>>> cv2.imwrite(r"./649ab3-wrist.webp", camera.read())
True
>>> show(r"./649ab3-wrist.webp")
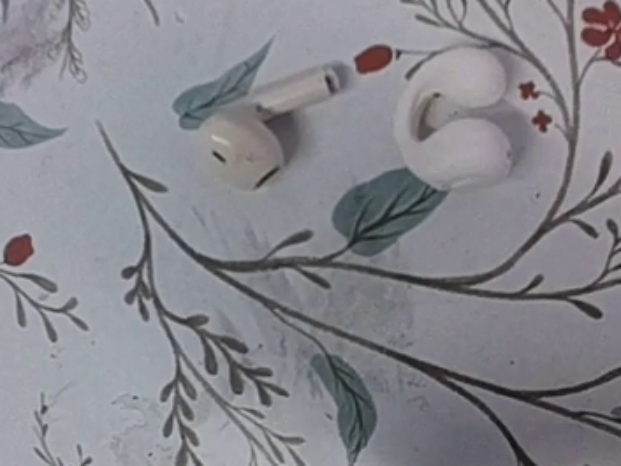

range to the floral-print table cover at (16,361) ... 0.146 m
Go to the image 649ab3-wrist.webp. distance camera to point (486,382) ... 0.117 m
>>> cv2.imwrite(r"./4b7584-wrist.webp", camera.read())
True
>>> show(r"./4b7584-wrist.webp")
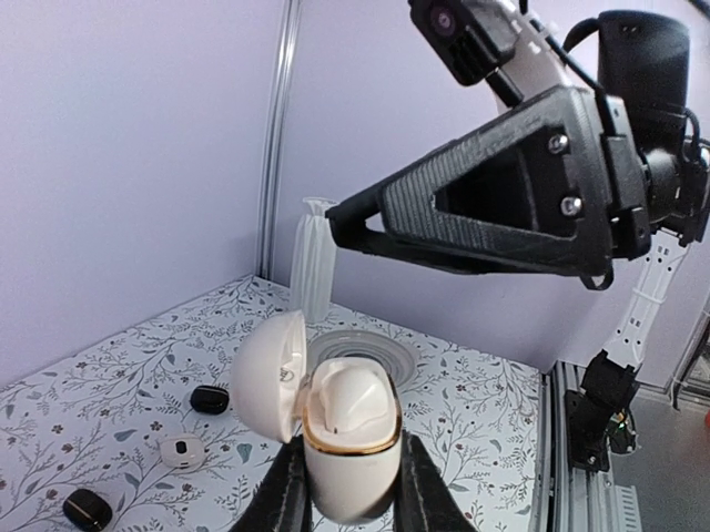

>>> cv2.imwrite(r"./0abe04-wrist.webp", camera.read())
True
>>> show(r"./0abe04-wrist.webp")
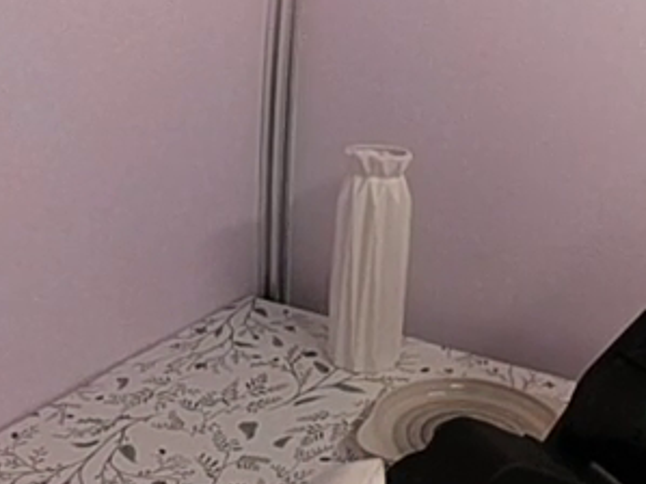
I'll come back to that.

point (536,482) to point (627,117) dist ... 0.610 m
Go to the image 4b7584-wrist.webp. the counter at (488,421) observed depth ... 0.521 m
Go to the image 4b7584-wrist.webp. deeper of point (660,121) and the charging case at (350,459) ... Point (660,121)
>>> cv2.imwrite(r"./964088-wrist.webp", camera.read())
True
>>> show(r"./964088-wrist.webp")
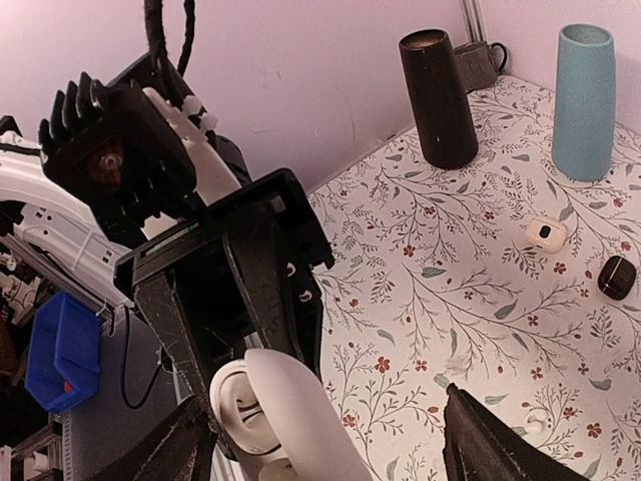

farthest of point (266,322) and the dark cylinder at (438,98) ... The dark cylinder at (438,98)
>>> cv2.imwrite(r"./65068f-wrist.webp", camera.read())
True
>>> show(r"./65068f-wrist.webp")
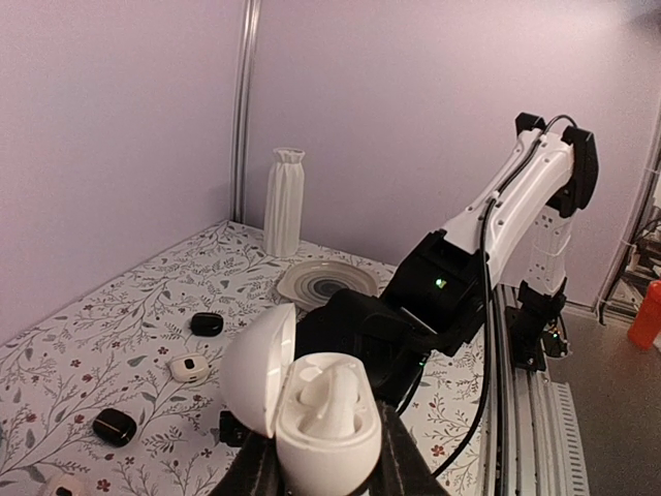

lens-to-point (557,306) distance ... 0.514 m
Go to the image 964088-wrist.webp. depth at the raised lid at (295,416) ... 0.079 m
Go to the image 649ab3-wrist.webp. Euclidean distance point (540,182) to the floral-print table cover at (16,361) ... 0.136 m
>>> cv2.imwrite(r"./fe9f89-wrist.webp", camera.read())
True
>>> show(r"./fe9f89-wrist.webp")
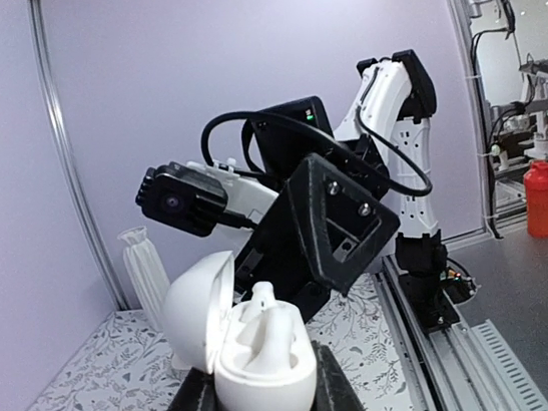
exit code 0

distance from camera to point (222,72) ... 0.714 m
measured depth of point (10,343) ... 0.507 m
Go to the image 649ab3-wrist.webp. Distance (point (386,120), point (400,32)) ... 0.019 m
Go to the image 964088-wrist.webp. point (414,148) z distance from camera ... 0.590 m
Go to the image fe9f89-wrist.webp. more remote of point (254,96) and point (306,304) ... Point (254,96)
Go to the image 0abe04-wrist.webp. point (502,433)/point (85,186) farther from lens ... Point (85,186)
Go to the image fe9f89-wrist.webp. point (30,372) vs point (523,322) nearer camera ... Point (523,322)
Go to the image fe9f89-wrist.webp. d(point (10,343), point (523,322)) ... 0.939 m
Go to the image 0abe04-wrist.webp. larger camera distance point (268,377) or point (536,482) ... Point (268,377)
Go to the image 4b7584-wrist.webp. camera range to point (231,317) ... 0.720 m
